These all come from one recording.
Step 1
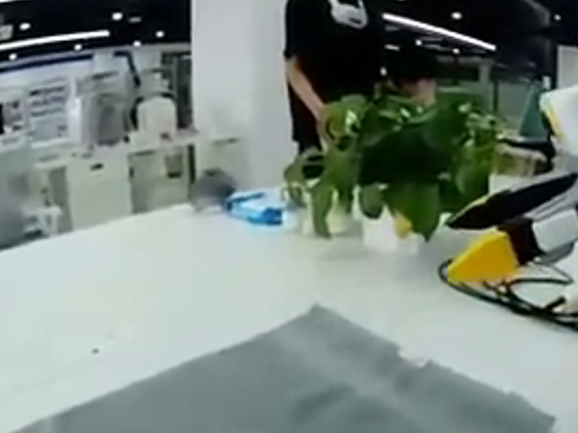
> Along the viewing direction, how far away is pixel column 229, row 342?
51.8 cm.
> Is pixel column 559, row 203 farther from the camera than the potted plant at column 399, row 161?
No.
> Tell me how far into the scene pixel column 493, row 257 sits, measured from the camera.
27.1 cm.
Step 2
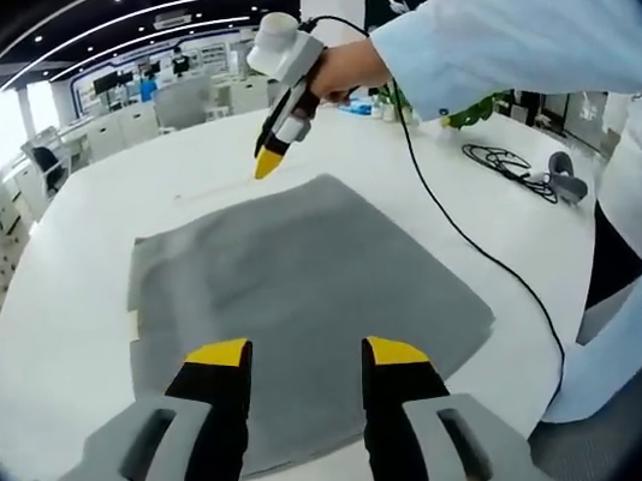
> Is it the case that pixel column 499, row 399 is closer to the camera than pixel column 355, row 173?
Yes.
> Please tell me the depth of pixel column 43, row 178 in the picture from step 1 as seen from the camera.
251.2 cm.
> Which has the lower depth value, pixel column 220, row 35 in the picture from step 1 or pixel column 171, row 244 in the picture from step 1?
Pixel column 171, row 244 in the picture from step 1.
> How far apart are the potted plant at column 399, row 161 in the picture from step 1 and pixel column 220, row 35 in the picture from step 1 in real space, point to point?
323.3 cm.
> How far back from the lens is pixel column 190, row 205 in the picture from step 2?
40.3 cm.
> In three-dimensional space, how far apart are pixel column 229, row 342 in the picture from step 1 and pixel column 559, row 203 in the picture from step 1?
39.2 cm.
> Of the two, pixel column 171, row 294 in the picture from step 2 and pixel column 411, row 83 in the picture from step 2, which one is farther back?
Pixel column 171, row 294 in the picture from step 2.
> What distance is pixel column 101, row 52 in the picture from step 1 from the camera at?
605.7 cm.
